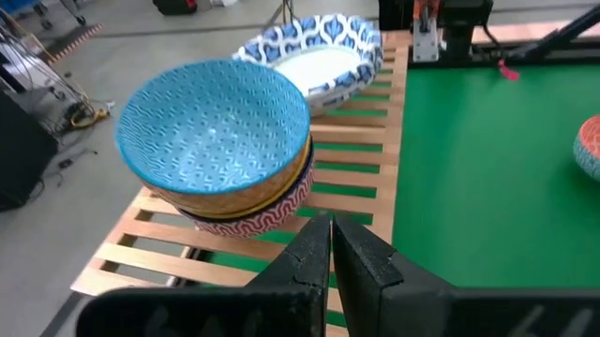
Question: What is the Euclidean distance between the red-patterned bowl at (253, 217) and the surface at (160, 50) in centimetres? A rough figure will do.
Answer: About 337 cm.

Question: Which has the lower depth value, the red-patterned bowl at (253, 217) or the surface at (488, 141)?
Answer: The red-patterned bowl at (253, 217).

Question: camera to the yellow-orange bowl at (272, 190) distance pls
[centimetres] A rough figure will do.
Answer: About 19 cm.

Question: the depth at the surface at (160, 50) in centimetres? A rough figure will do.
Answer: About 300 cm.

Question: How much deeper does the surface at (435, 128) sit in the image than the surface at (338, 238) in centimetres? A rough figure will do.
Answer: About 44 cm.

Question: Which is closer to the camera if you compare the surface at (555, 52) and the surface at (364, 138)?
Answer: The surface at (364, 138).

